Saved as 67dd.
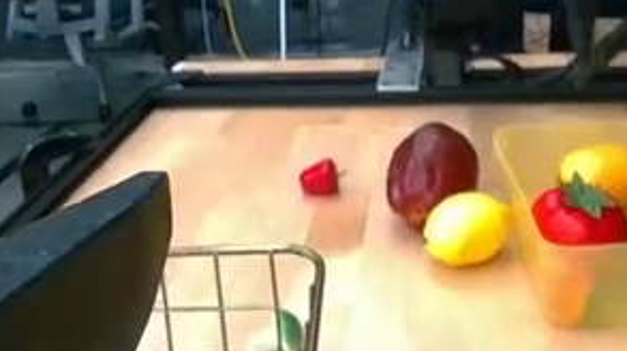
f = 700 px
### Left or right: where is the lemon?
right

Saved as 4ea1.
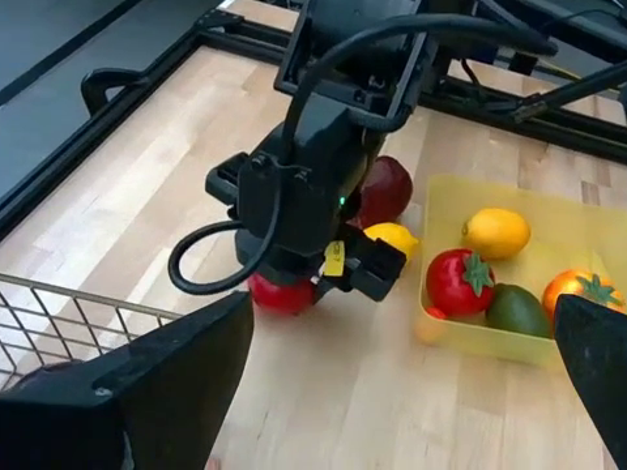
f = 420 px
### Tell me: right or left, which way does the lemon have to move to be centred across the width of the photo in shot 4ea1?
left

